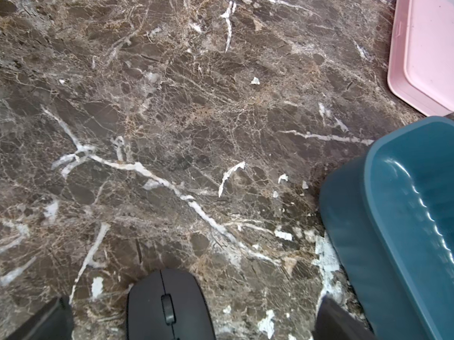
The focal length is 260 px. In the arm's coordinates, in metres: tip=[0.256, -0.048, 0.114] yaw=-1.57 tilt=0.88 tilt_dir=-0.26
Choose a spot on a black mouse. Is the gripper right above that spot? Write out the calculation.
Black mouse: at (174, 334)
Spot straight below the gripper: (155, 293)
Gap right in the image ≈ 0.013 m
Gap up in the image ≈ -0.022 m
Image right, in the arm's axes = (cos(yaw), sin(yaw)) = (cos(-1.57), sin(-1.57)) = (0.001, -1.000)
Image up, in the arm's axes = (-sin(yaw), cos(yaw)) = (1.000, 0.001)
Move = gap right × image right + gap up × image up = 0.013 × (0.001, -1.000) + (-0.022) × (1.000, 0.001) = (-0.022, -0.013) m
Goal = tip + move = (0.256, -0.048) + (-0.022, -0.013) = (0.234, -0.061) m
Length of the move = √((-0.022)² + (-0.013)²) = 0.026 m
Lined up (within 0.02 m)? 0.026 ≥ 0.02, so no
